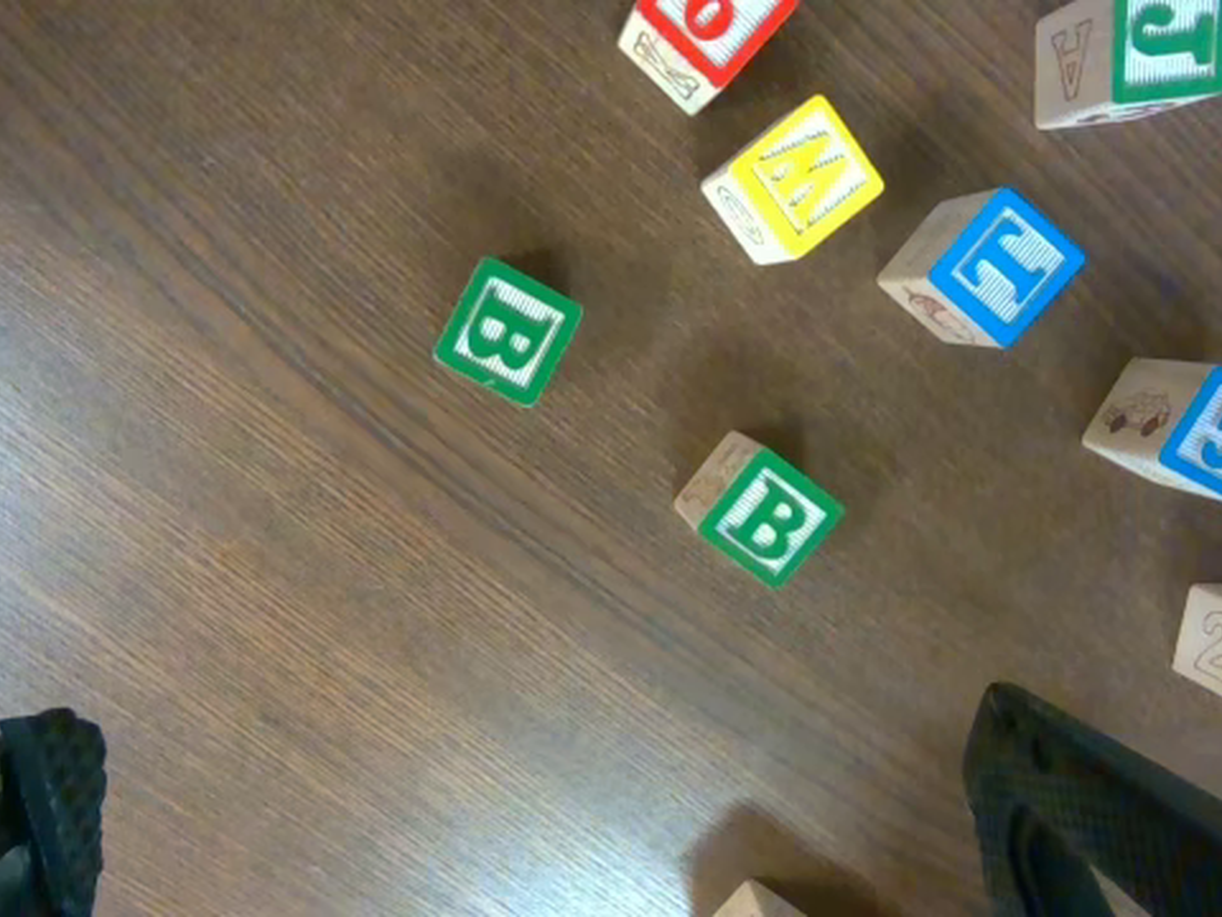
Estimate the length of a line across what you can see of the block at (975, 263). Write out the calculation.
Real size ≈ 4.0 cm
Edge pixels: (925, 219), (1036, 317)
Size in pixels = √((1036 − 925)² + (317 − 219)²) = 148 px
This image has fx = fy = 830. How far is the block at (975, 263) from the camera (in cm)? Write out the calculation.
Distance from the camera = focal length × real size / size in pixels = 830 × 4.0 / 148 = 22.4 cm
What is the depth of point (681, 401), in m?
0.248
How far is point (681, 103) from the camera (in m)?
0.230
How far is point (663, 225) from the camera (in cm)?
23.9
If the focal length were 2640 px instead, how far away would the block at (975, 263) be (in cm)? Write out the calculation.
Distance from the camera = focal length × real size / size in pixels = 2640 × 4.0 / 148 = 71.4 cm
